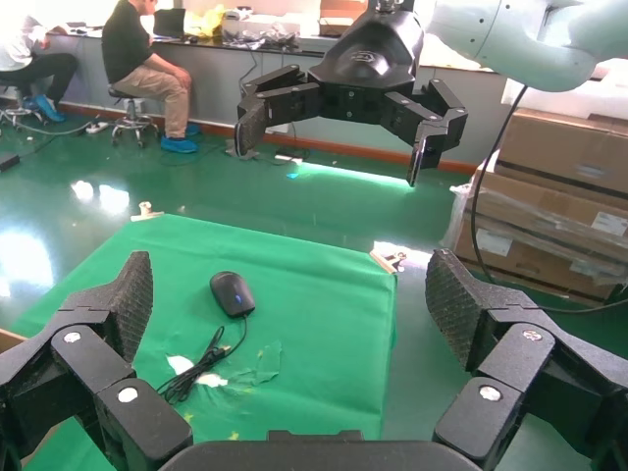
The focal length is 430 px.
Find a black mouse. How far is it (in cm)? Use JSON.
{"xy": [232, 294], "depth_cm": 73.6}
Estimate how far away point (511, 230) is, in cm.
179.0
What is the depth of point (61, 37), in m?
3.53
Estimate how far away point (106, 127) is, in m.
3.63
